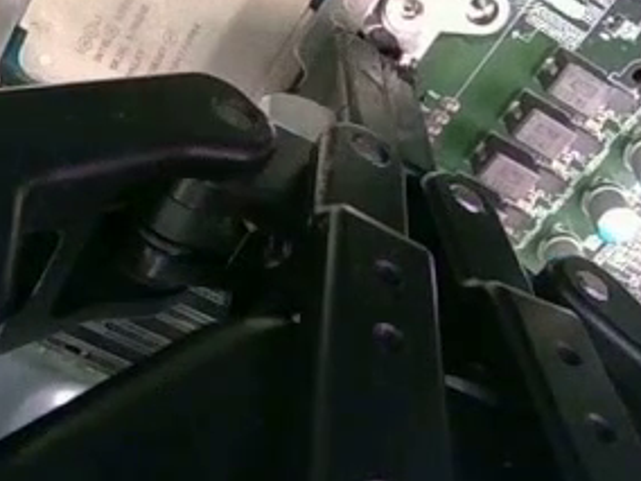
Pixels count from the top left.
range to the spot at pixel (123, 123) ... 3.8 in.
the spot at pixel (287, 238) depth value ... 4.4 in.
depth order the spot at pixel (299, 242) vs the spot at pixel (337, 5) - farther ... The spot at pixel (337, 5).
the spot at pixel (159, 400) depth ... 3.0 in.
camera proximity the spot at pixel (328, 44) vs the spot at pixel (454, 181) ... The spot at pixel (454, 181).
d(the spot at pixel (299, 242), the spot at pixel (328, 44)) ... 2.5 in.
